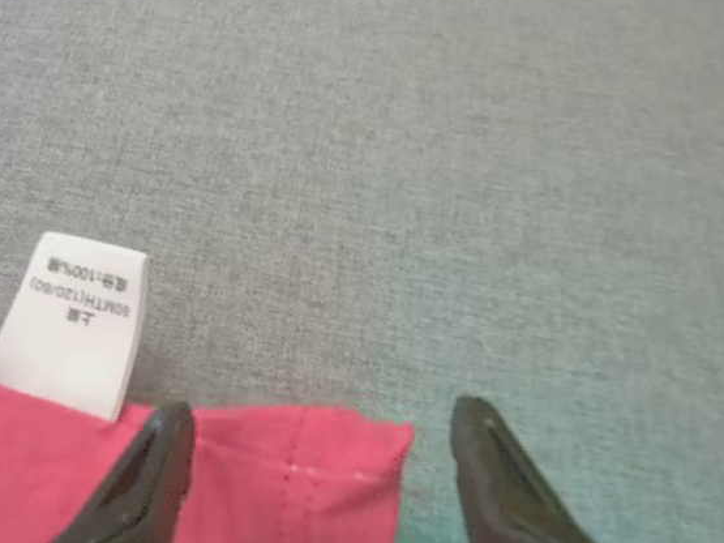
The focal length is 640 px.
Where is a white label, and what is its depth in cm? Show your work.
Location: (68, 323)
Endpoints: (49, 400), (102, 242)
Span in pixels = sqrt((102 - 49)**2 + (400 - 242)**2) = 167 px
Actual span ~ 3.2 cm
Distance from the camera = focal length * actual span / span in pixels = 640 * 3.2 / 167 = 12.3 cm
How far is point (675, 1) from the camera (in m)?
0.221
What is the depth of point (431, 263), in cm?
15.3
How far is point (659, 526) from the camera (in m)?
0.129
